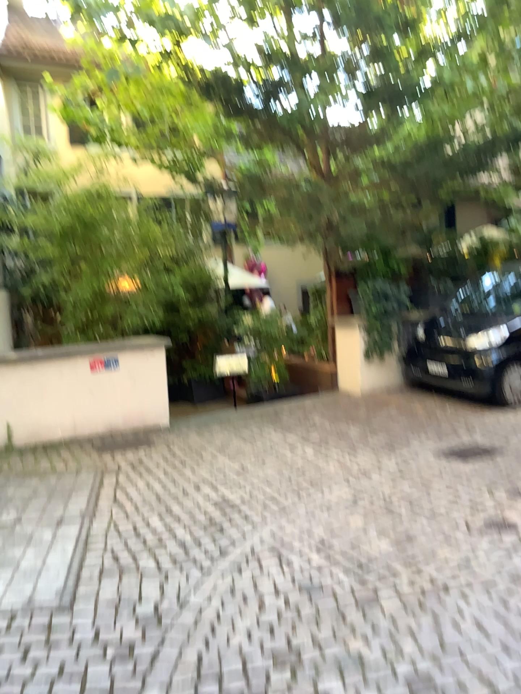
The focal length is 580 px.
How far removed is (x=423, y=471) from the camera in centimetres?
417

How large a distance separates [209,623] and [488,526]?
179cm

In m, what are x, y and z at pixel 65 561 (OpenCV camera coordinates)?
(-1.03, 1.18, 3.09)

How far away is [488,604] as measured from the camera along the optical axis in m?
2.60

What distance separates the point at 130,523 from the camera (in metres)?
3.56

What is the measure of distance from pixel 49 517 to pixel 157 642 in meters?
1.59

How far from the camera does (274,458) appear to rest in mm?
4672

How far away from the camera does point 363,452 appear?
185 inches

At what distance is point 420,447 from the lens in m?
4.72

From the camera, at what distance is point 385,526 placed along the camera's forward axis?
3.39 m

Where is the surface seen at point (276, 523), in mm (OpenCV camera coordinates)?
(105, 1109, 3494)

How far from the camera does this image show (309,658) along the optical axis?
7.18 feet

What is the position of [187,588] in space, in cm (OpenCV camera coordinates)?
(-35, 121, 282)

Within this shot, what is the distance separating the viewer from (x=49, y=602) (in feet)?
8.84

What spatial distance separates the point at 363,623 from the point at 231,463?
225cm
